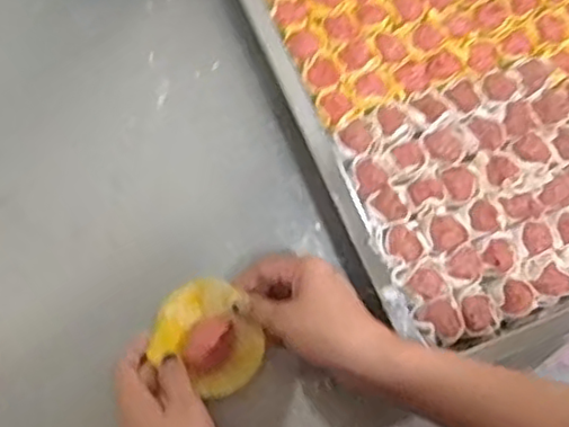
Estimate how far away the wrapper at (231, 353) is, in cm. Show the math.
Edge pixels: (161, 304), (259, 371)
True span ~ 8.4 cm
Apparent span = sqrt((259 - 161)**2 + (371 - 304)**2) = 119 px
Focal length ~ 710 px
Distance from the camera = focal length * true span / apparent span = 710 * 8.4 / 119 = 50.1 cm
